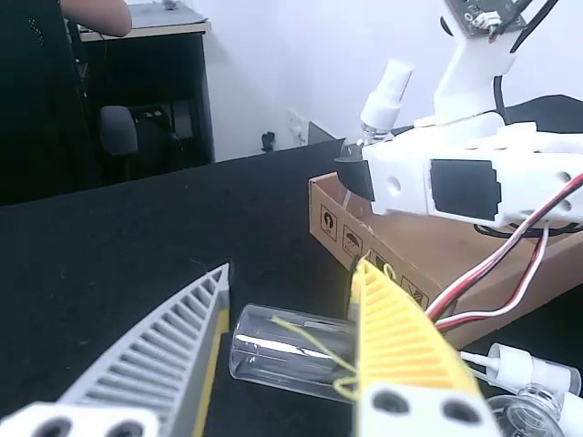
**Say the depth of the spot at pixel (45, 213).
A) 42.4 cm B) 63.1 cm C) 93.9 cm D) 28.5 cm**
A)

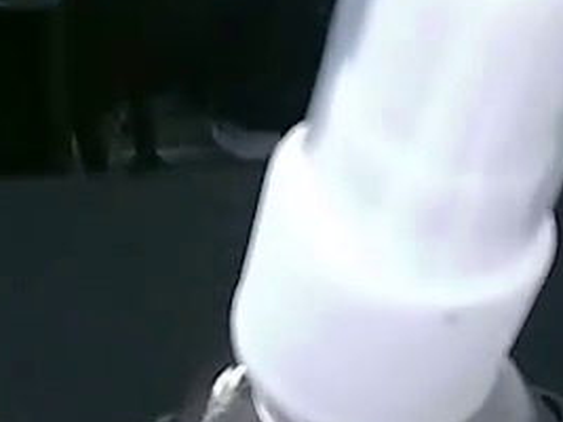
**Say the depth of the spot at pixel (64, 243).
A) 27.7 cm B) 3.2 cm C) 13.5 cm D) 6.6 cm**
A)

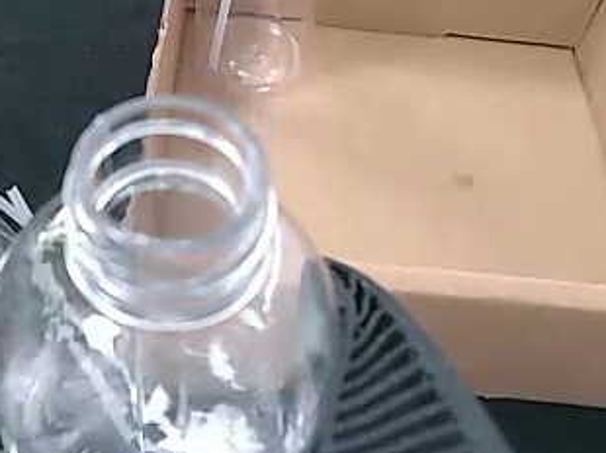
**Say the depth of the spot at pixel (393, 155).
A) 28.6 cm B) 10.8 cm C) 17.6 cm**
A)

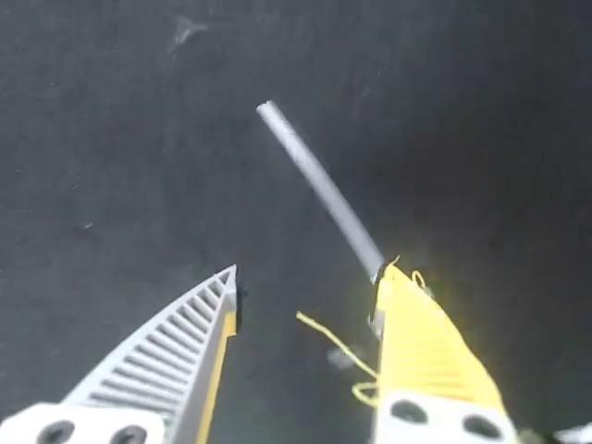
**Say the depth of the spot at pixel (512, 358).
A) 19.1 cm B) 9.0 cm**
A)

